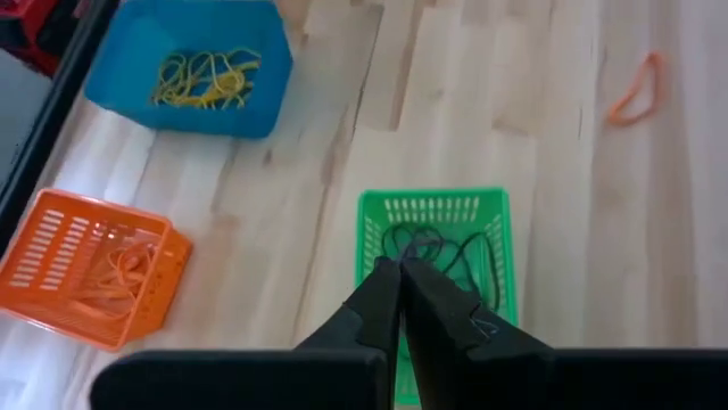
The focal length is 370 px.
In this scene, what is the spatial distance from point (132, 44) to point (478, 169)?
393 mm

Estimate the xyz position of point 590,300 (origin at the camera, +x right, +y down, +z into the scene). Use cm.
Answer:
(18.0, 7.4, 29.4)

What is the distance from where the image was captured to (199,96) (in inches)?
16.29

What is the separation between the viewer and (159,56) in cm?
43.4

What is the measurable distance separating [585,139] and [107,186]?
19.43 inches

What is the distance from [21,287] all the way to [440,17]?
495 mm

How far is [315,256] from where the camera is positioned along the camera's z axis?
1.126ft

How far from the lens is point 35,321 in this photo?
0.997 ft

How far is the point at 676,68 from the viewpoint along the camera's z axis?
33.6 centimetres

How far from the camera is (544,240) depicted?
0.313 m

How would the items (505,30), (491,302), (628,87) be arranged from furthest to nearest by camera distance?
(505,30) > (628,87) > (491,302)

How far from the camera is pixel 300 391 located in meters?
0.035

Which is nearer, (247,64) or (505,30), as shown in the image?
(505,30)

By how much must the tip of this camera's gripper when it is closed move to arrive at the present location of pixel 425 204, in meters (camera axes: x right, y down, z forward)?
(0.037, -0.022, 0.189)

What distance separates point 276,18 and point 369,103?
0.118 metres

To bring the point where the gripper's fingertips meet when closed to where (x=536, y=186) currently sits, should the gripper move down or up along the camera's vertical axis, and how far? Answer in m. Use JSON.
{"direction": "up", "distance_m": 0.039}

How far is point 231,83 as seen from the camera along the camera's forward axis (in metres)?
0.409

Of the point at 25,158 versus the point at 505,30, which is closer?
the point at 505,30

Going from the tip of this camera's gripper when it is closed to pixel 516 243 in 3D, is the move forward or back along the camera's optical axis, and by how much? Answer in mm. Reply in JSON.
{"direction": "forward", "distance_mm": 207}

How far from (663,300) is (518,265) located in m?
0.110

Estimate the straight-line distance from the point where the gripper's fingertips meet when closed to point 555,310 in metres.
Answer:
0.244

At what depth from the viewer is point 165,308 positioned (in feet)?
1.131

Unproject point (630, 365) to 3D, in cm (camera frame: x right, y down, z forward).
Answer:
(2.5, 1.5, 3.5)

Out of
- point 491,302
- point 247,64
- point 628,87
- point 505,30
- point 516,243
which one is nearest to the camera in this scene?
point 491,302

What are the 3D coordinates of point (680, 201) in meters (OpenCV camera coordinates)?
(0.261, -0.006, 0.304)

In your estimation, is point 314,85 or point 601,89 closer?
point 601,89
